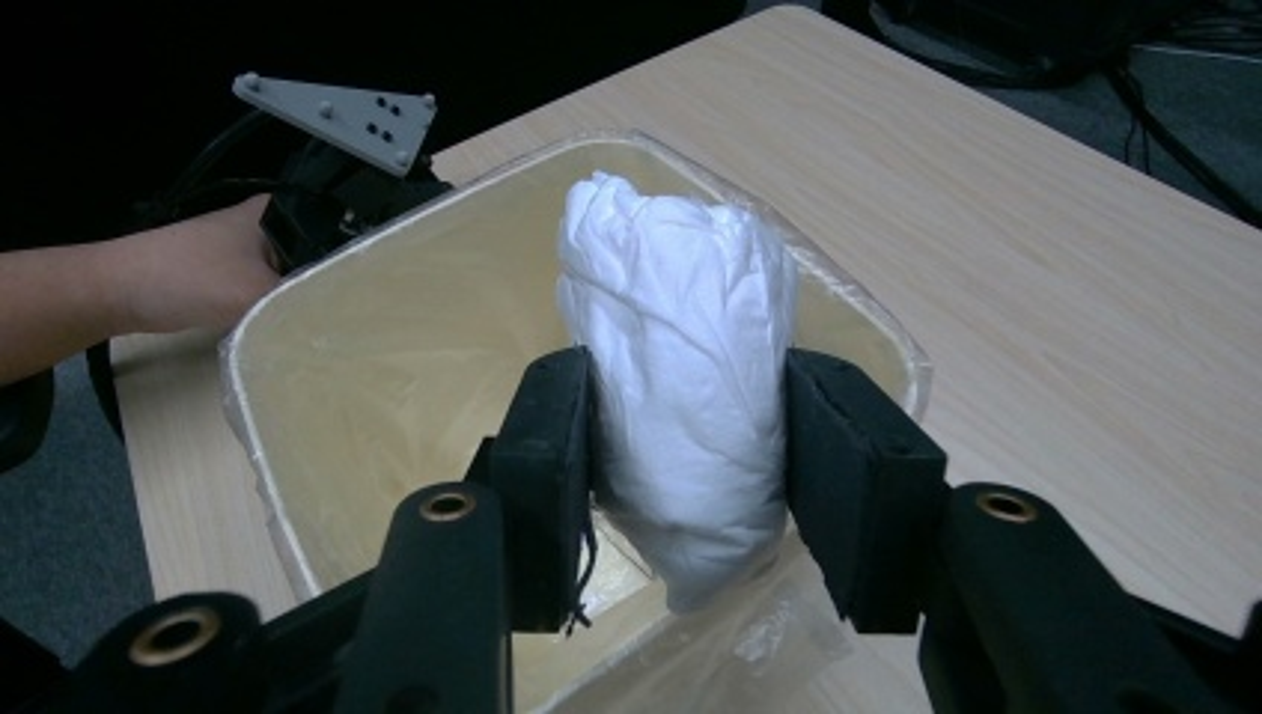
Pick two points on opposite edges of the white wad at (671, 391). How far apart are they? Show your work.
Physical size ≈ 5.8 cm
Endpoints: (662, 574), (682, 197)
Apparent size = √((682 − 662)² + (574 − 197)²) = 378 px
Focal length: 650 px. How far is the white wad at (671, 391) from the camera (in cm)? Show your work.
Depth = focal length × physical size / apparent size = 650 × 5.8 / 378 = 10.0 cm
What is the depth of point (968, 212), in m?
0.402
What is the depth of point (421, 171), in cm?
37.1
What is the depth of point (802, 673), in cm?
18.4
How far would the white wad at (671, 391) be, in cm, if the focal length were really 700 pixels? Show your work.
Depth = focal length × physical size / apparent size = 700 × 5.8 / 378 = 10.7 cm
